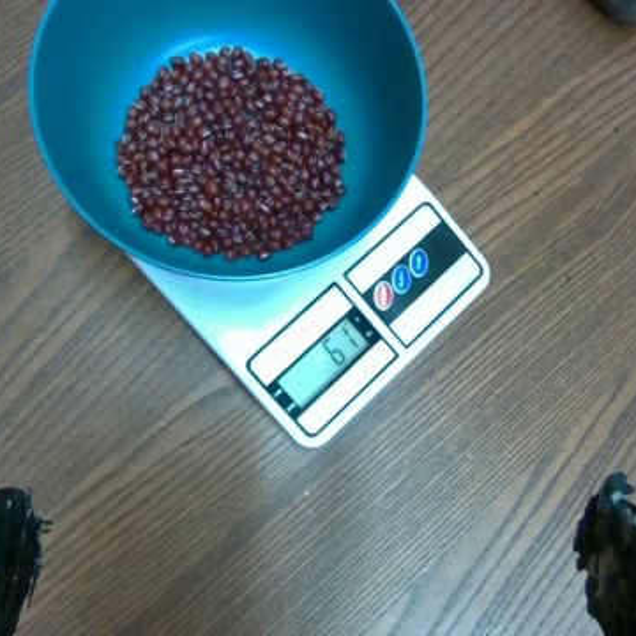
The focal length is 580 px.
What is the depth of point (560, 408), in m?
0.347
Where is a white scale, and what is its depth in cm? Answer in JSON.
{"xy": [318, 333], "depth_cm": 31.4}
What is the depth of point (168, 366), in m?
0.320
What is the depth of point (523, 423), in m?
0.343
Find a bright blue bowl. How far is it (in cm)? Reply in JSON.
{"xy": [106, 43], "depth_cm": 27.1}
